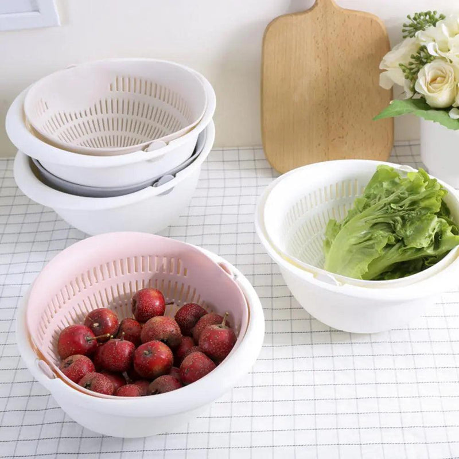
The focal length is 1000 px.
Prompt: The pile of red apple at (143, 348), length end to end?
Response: 17.6cm

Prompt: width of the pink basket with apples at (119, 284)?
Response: 22.2cm

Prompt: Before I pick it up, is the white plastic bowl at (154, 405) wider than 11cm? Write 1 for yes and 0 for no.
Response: 1

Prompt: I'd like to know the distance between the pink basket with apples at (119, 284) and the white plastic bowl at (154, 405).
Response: 22.4cm

